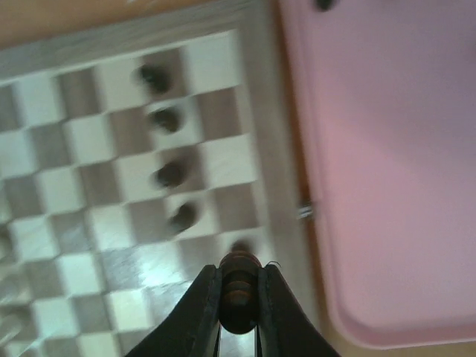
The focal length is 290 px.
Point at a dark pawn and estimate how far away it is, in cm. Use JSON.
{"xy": [154, 76], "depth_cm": 18.4}
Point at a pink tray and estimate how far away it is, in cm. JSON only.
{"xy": [384, 70], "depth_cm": 19.5}
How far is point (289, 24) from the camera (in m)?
0.188
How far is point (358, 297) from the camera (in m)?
0.213
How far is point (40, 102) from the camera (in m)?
0.193
